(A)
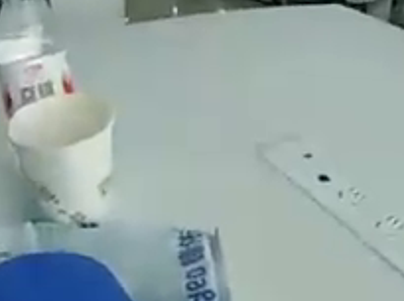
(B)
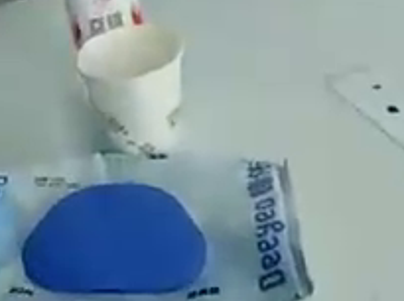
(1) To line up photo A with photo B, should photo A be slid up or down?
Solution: up
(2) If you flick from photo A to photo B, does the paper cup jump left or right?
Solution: right
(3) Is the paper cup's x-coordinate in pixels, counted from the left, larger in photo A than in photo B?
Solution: no
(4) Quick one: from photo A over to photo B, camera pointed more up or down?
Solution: down
